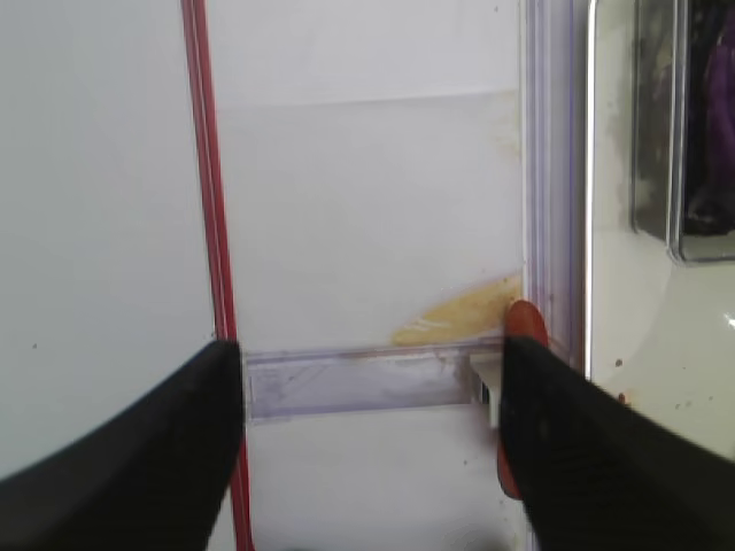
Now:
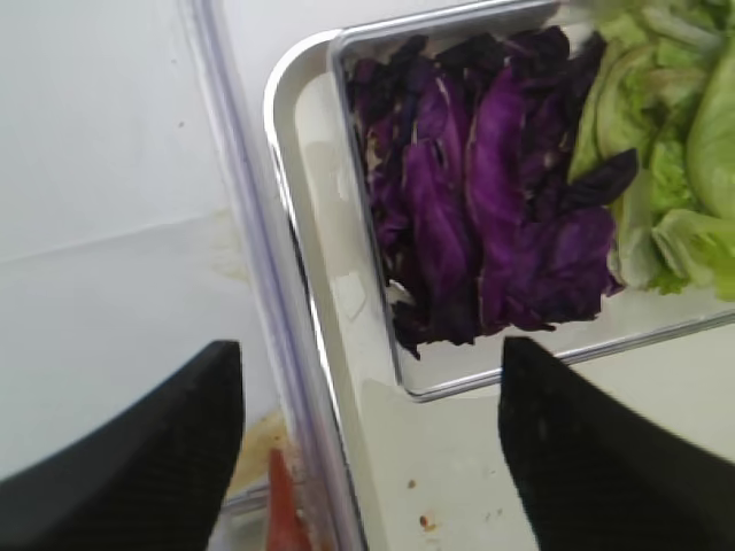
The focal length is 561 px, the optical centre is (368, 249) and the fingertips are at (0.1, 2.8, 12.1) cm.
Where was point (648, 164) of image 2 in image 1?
out of view
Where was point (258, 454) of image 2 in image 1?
[495, 309]
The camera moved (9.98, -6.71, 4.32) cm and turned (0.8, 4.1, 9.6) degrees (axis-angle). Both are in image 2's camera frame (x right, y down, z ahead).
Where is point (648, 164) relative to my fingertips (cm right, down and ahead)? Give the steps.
In image 1: out of view, so can't triangulate
Depth by eye: about 23.7 cm
Right of the camera: about 11.7 cm
Down from the camera: about -3.5 cm
Offset = (right, down, depth) - fingertips = (11.7, -3.5, 23.7) - (0.1, 2.8, 12.1) = (11.6, -6.3, 11.6) cm
Is that point where the fingertips would close? no
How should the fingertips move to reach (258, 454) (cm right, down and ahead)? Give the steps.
In image 1: (495, 309)
Lens distortion: small
Without the rotation = (495, 309) rotated by (-0.8, -4.1, -9.6) degrees = (462, 298)
Shift in x = 462 - 258 = 204 px
Pixels from centre = 462 - 368 = 94 px
Depth = (focal length * move right - pixels from centre * move ahead) / shift = (561 * 9.98 - 94 * 4.32) / 204 = (5598.78 - 406.08) / 204 = 5192.7 / 204 = 25.5 cm
Right of the camera = (x - centre x) * depth / focal length = (258 - 368) * 25.5 / 561 = -5.0 cm
Down from the camera = (y - centre y) * depth / focal length = (454 - 249) * 25.5 / 561 = 9.3 cm
Offset = (right, down, depth) - fingertips = (-5.0, 9.3, 25.5) - (0.1, 2.8, 12.1) = (-5.1, 6.5, 13.4) cm
Is that point where the fingertips would close? no
